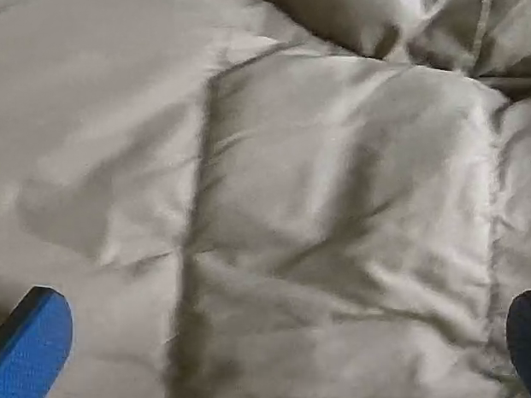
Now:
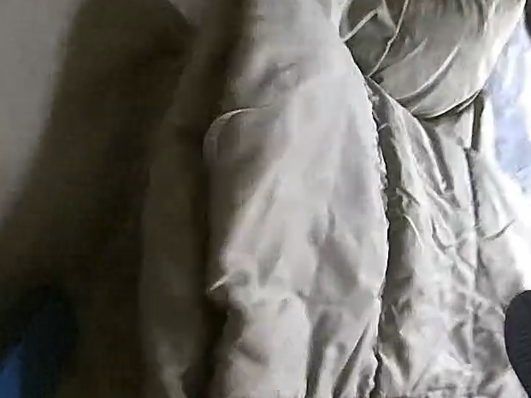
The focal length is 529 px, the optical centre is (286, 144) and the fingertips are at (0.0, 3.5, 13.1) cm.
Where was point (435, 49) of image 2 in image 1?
out of view
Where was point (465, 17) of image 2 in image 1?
out of view
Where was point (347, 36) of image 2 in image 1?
[435, 8]
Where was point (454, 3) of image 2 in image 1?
out of view
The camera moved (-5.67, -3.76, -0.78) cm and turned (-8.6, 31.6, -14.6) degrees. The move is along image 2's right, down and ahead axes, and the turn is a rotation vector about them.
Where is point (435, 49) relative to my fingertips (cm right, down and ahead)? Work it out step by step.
Same point in image 1: out of view, so can't triangulate
Depth ~ 22.3 cm
Right of the camera ~ 6.5 cm
Down from the camera ~ -4.2 cm
Offset = (right, down, depth) - fingertips = (6.5, -4.2, 22.3) - (0.0, 3.5, 13.1) = (6.5, -7.7, 9.2) cm
Is that point where the fingertips would close? no
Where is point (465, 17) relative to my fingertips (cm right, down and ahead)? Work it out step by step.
Same point in image 1: out of view, so can't triangulate
Depth ~ 23.1 cm
Right of the camera ~ 8.3 cm
Down from the camera ~ -5.9 cm
Offset = (right, down, depth) - fingertips = (8.3, -5.9, 23.1) - (0.0, 3.5, 13.1) = (8.3, -9.4, 10.0) cm
Is that point where the fingertips would close? no
